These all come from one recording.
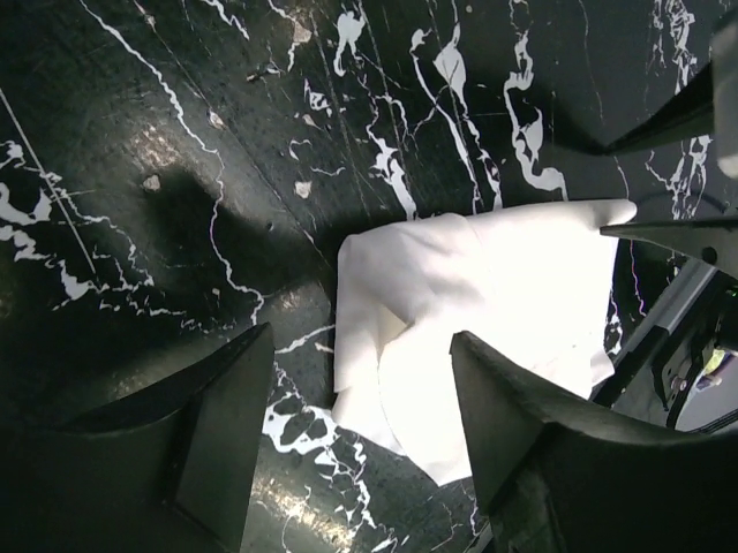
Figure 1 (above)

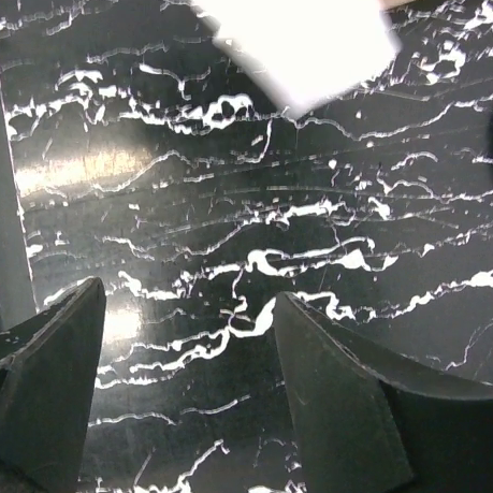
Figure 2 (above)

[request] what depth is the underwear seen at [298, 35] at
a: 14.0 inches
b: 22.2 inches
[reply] a
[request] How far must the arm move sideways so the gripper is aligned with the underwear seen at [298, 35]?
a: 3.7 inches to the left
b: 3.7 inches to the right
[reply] b
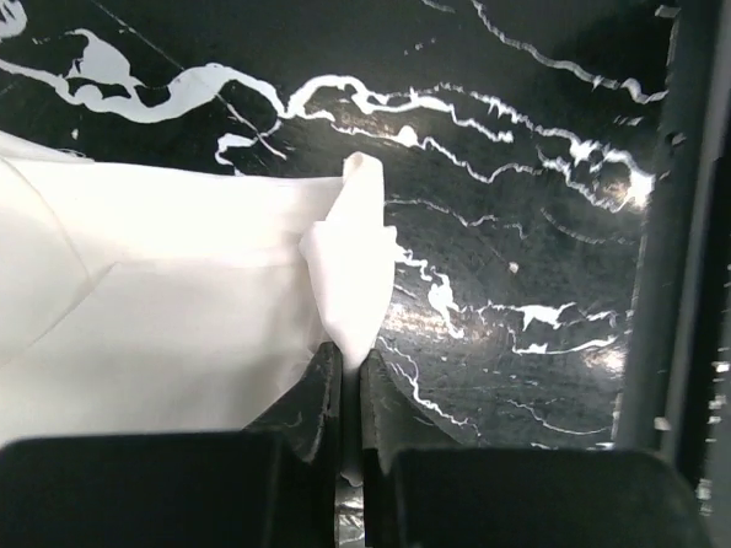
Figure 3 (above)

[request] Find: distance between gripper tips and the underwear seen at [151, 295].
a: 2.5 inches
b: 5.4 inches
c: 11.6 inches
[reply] a
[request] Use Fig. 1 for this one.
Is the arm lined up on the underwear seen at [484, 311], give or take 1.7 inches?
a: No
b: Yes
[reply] a
